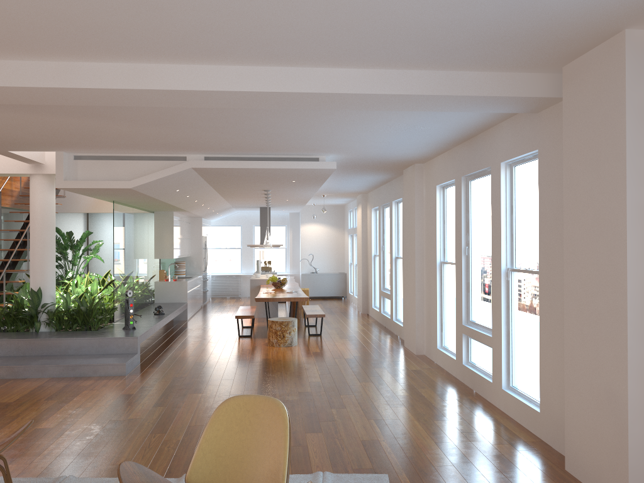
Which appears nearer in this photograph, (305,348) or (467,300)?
(467,300)

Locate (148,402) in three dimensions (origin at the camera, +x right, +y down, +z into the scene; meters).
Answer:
(-1.74, 1.61, 5.58)

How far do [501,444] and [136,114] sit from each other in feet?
13.3

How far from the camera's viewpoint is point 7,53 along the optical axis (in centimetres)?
356

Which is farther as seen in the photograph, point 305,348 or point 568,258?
point 305,348

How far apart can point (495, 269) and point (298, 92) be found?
107 inches

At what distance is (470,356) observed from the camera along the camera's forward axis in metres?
6.28

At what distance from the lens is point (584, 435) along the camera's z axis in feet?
11.9

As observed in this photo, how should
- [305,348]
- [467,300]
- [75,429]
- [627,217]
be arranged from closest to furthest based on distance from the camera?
[627,217]
[75,429]
[467,300]
[305,348]

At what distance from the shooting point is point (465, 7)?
290 cm

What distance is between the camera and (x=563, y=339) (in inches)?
163

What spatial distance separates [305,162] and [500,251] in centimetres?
279

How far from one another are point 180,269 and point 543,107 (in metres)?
10.4

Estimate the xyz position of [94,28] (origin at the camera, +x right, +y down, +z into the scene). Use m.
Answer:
(-1.29, -1.20, 3.15)

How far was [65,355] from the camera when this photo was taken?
722 centimetres

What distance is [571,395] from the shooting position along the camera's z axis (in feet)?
12.4

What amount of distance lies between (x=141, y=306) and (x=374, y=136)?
6.44 meters

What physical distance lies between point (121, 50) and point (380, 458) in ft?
10.9

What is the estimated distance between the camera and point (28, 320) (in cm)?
781

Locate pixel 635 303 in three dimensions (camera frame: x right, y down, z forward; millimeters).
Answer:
(1794, 354, 3191)

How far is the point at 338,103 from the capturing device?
4.17 m

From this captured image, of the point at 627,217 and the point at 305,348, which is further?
the point at 305,348

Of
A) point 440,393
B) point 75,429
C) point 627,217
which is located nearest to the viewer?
point 627,217
